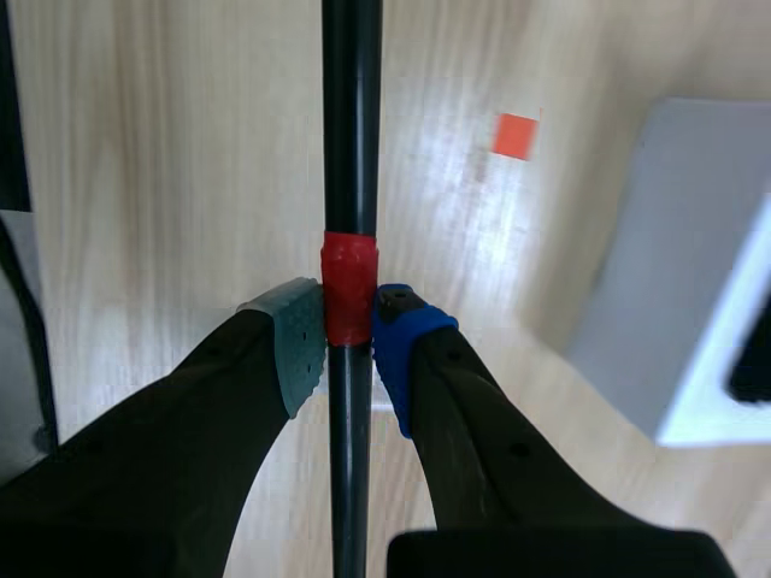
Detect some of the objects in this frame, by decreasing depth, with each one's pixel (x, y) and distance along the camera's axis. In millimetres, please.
orange square sticker: [515, 136], 228 mm
white box: [684, 279], 213 mm

